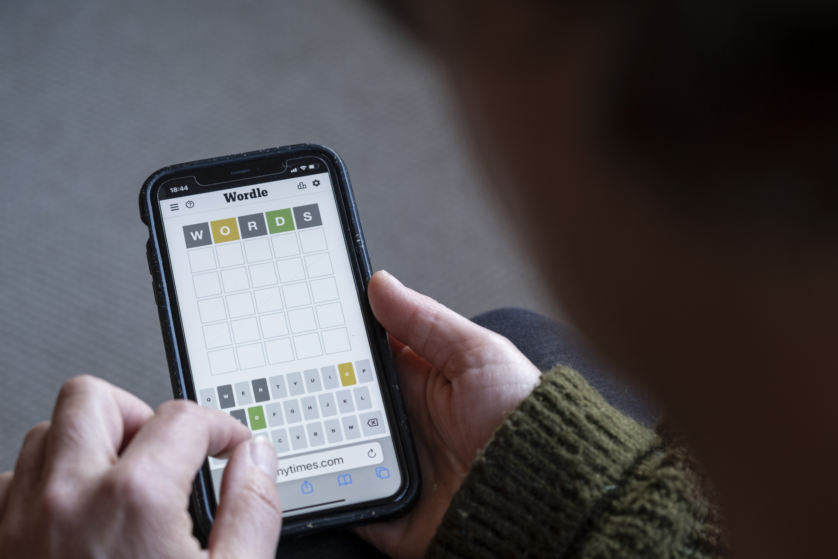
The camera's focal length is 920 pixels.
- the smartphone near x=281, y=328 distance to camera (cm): 36.0
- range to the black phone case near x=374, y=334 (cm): 36.2
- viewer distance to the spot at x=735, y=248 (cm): 14.3
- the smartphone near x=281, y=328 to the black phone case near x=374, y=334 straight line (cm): 3.7
